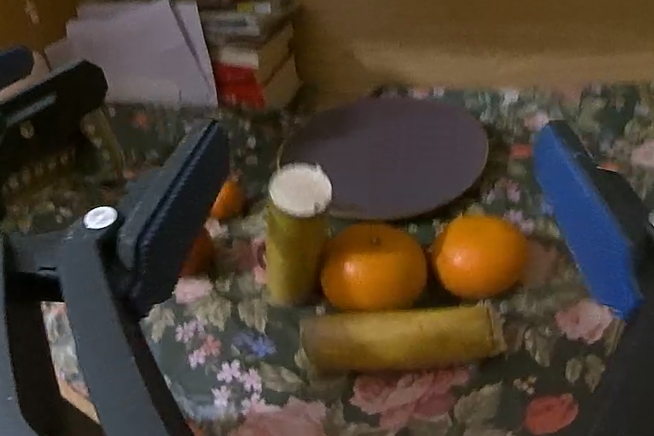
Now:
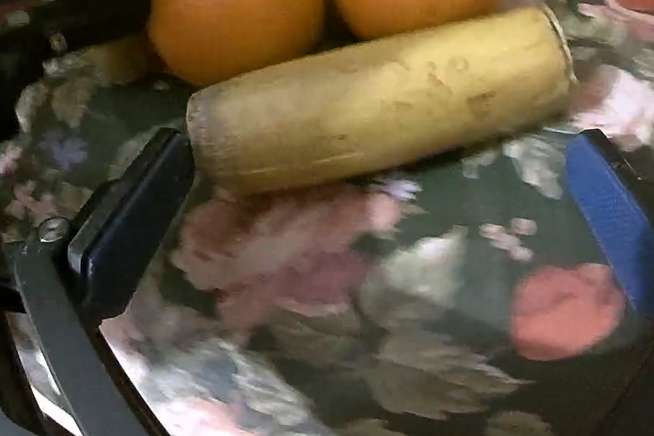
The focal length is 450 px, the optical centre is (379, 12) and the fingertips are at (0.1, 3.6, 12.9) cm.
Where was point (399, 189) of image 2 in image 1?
[470, 365]
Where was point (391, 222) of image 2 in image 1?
[466, 380]
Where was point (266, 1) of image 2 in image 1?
[402, 278]
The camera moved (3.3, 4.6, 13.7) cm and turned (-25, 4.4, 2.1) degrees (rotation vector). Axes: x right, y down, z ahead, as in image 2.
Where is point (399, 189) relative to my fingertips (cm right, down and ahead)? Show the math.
Match in image 1: (470, 365)
Lens distortion: too large to triangulate
Depth by eye ~ 12.1 cm
Right of the camera ~ 0.6 cm
Down from the camera ~ 5.0 cm
Offset = (right, down, depth) - fingertips = (0.6, 5.0, 12.1) - (0.1, 3.6, 12.9) = (0.5, 1.4, -0.8) cm
Between the fingers? maybe
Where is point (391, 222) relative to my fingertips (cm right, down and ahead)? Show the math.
Match in image 1: (466, 380)
Lens distortion: too large to triangulate
Depth by eye ~ 11.2 cm
Right of the camera ~ 0.3 cm
Down from the camera ~ 5.7 cm
Offset = (right, down, depth) - fingertips = (0.3, 5.7, 11.2) - (0.1, 3.6, 12.9) = (0.2, 2.1, -1.7) cm
Between the fingers? maybe
